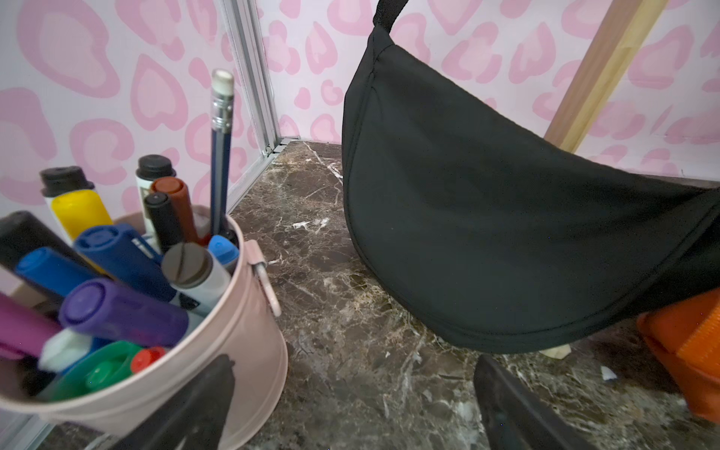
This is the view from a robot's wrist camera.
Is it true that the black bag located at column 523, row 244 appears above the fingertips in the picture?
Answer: Yes
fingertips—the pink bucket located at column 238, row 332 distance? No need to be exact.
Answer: 0.05 m
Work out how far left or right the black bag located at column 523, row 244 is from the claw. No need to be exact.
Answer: Right by 0.12 m
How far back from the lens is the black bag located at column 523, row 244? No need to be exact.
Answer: 0.18 m
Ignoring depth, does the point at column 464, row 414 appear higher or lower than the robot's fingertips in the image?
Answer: Lower
